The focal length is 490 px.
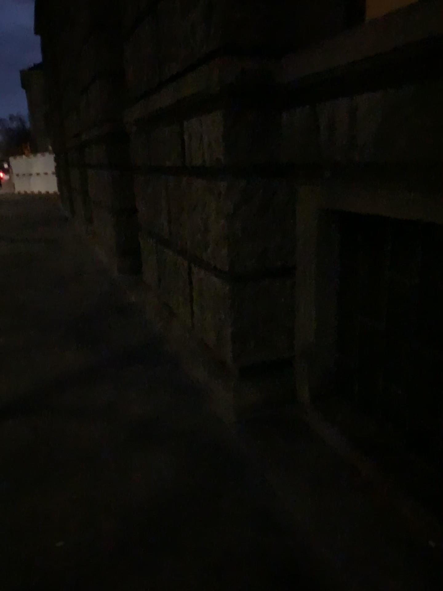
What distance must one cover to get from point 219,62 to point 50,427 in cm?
203

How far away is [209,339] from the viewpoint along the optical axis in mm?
2939

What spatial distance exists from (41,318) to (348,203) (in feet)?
10.7

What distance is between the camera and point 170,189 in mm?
3275

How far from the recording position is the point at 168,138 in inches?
126

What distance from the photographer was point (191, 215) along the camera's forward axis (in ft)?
9.39

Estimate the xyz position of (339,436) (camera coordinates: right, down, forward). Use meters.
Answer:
(0.55, 0.68, 2.28)

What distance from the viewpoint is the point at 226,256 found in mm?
2385

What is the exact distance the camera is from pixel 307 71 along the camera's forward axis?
1970 millimetres

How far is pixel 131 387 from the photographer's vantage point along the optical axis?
9.92 ft

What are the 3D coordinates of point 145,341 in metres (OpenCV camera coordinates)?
(-0.57, 0.40, 3.76)

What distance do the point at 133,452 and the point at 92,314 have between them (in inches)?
90.7

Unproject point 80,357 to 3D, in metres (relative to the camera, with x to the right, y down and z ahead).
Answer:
(-1.00, 0.49, 3.52)

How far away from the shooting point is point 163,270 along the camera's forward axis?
3758mm

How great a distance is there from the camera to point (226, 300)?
8.03 feet
